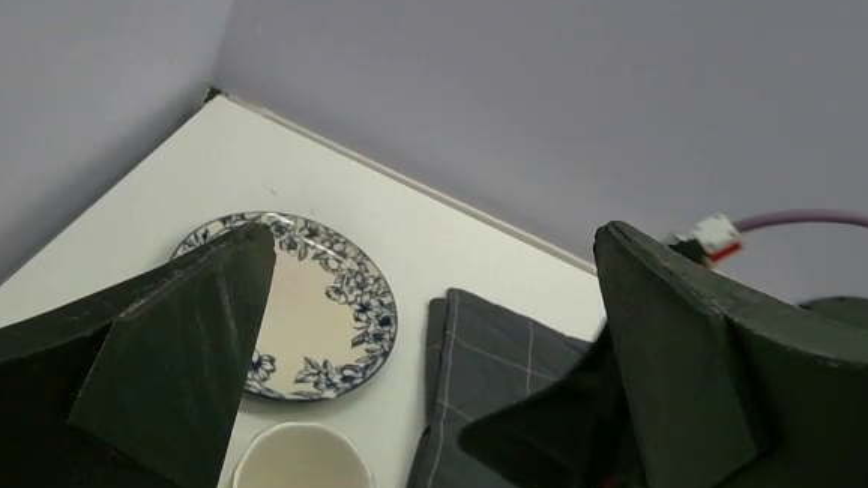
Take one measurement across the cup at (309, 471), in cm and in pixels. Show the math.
True span ≈ 7.8 cm
Edges: (235, 471), (370, 471)
Span in the image = 370 - 235 = 135 px
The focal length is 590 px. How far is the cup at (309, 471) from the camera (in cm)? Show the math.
Distance from the camera = focal length × true span / span in the image = 590 × 7.8 / 135 = 34.1 cm
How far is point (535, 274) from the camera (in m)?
0.787
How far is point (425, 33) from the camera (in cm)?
73.3
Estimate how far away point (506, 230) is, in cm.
84.2
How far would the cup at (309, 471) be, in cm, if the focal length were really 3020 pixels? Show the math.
Distance from the camera = focal length × true span / span in the image = 3020 × 7.8 / 135 = 174.5 cm
